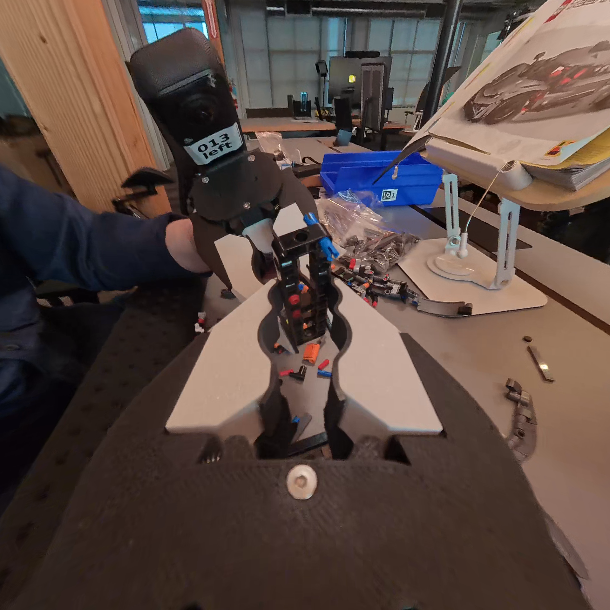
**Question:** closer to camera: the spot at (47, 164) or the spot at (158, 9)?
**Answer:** The spot at (47, 164).

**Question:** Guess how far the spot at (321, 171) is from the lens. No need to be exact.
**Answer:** 0.8 m.

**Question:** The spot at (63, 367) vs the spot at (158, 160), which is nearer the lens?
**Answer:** The spot at (63, 367).

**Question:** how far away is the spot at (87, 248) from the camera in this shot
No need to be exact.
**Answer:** 0.4 m.

